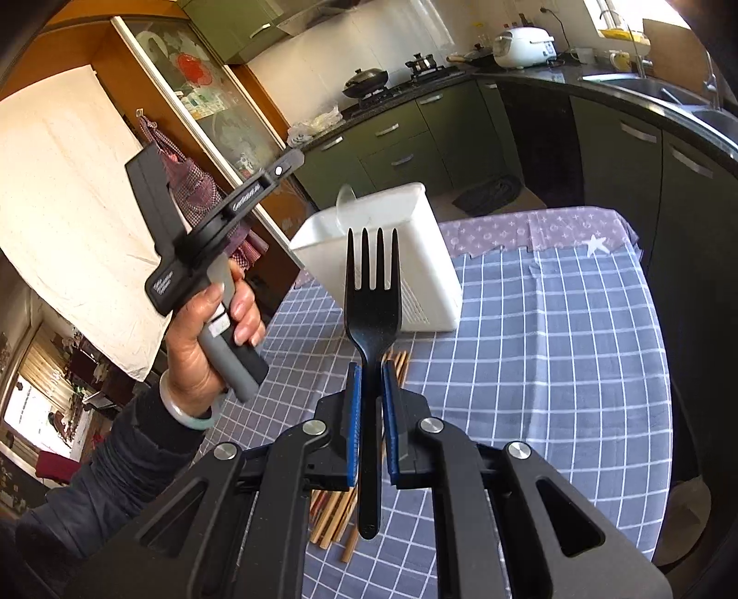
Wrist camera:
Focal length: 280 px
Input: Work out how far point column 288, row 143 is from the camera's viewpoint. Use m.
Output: approximately 1.66 m
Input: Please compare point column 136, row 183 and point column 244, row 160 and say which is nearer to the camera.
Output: point column 136, row 183
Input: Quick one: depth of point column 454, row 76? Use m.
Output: approximately 1.19 m
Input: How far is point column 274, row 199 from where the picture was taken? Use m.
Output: approximately 1.39 m
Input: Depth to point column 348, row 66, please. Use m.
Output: approximately 1.51 m
